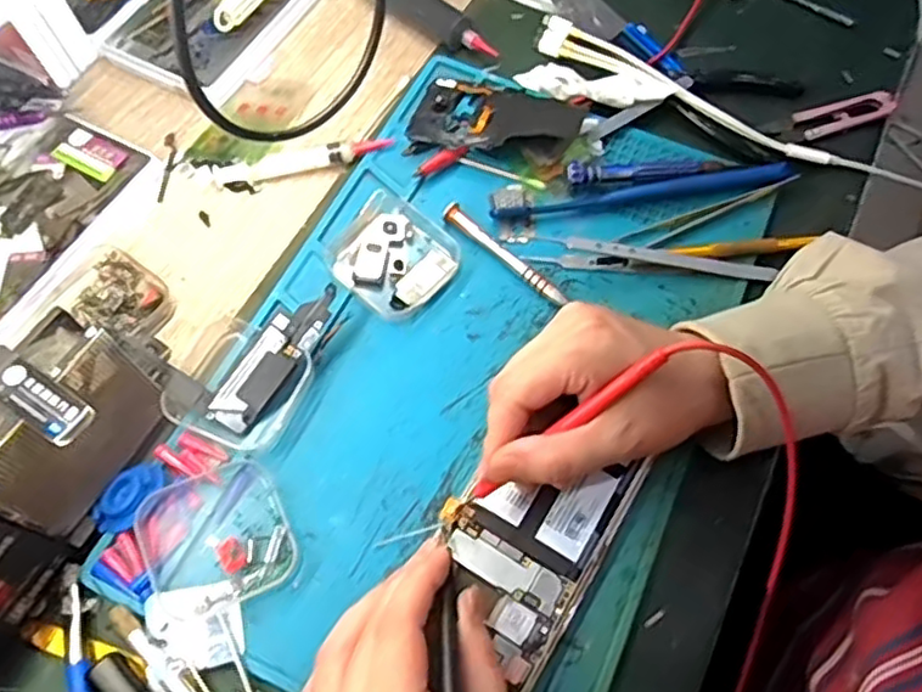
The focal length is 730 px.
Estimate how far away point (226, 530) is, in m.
0.338
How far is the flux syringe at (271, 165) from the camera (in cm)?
45.9
